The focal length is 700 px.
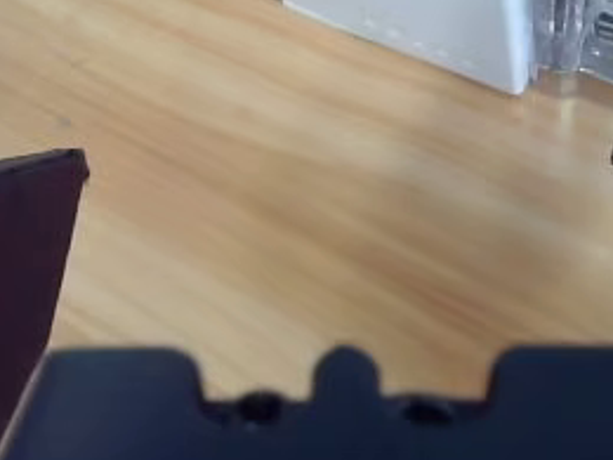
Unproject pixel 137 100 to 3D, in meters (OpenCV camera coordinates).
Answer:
(-0.084, -0.065, 0.354)

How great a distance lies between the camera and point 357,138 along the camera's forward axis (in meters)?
0.31

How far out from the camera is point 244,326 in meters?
0.32

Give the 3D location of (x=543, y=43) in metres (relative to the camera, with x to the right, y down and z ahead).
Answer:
(0.086, -0.068, 0.247)

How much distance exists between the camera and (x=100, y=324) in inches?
13.35

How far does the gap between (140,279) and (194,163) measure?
6.0 cm

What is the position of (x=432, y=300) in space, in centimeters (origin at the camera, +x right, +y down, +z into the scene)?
(5.2, 2.9, 29.0)

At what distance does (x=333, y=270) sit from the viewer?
1.005 feet

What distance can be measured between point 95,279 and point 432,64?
0.617 feet

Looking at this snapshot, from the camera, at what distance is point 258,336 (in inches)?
12.31

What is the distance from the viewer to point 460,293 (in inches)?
11.29

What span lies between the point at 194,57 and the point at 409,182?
0.13 meters

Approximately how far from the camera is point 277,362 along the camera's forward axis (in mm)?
307

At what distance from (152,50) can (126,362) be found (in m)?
0.32

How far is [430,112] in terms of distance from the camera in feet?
1.00

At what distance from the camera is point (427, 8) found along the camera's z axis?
24.8cm

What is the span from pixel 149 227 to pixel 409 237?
0.411ft
